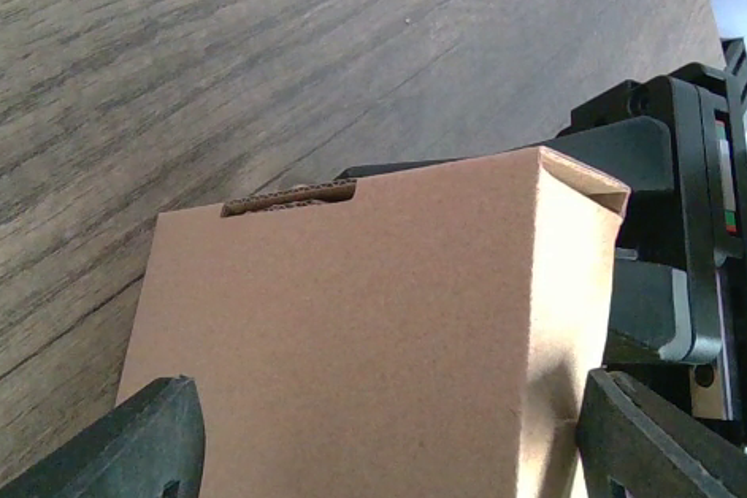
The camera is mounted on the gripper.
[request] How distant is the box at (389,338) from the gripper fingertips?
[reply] 1.2 centimetres.
